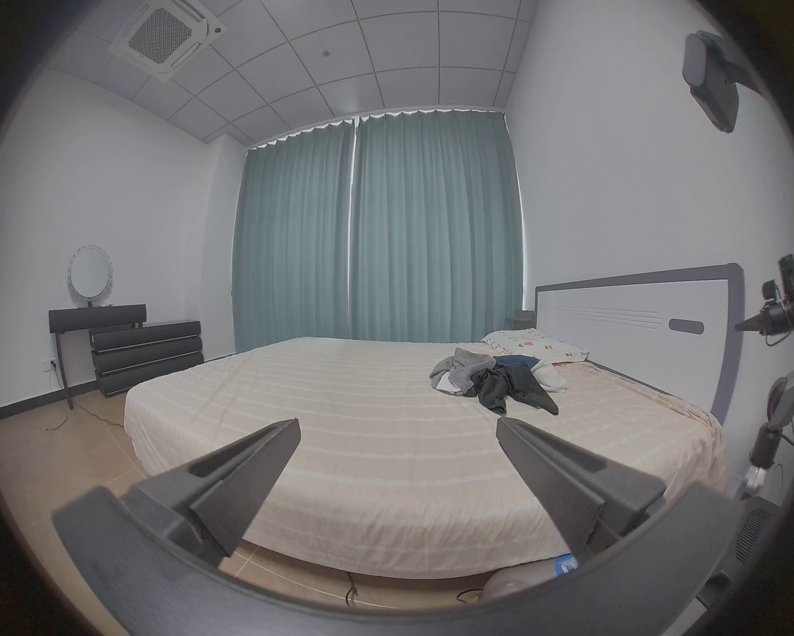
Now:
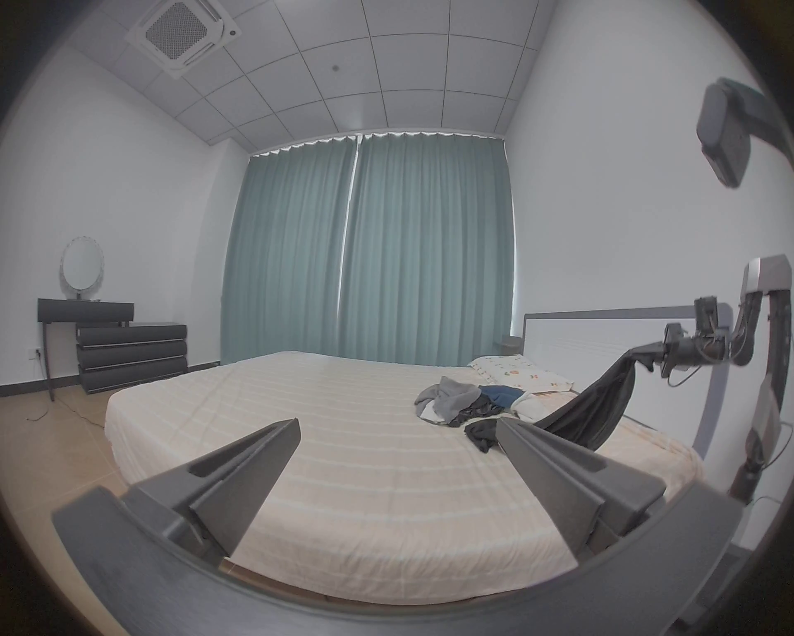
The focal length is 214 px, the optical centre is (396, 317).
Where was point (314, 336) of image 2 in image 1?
[326, 322]
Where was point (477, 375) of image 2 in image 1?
[490, 349]
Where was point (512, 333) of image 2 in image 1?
[525, 307]
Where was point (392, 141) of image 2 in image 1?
[390, 121]
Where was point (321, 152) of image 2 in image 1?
[318, 139]
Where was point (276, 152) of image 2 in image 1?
[273, 143]
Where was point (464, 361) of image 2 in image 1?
[477, 337]
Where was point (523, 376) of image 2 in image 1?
[538, 347]
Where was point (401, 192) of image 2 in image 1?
[403, 172]
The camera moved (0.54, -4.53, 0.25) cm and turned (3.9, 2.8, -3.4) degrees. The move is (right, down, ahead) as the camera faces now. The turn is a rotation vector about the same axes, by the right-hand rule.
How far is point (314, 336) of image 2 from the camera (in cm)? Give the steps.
Same point in image 1: (326, 322)
Lens distortion: small
Corrected for the turn = (326, 322) rotated by (-3.9, -2.8, 3.4) degrees = (313, 332)
Disparity in y = 332 − 336 = -4 px, too small to triangulate
Depth ≈ 210.5 cm
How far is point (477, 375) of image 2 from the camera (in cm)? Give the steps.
Same point in image 1: (490, 349)
Lens distortion: small
Corrected for the turn = (490, 349) rotated by (-3.9, -2.8, 3.4) degrees = (476, 368)
Disparity in y = 368 − 375 = -7 px, too small to triangulate
Depth ≈ 137.8 cm
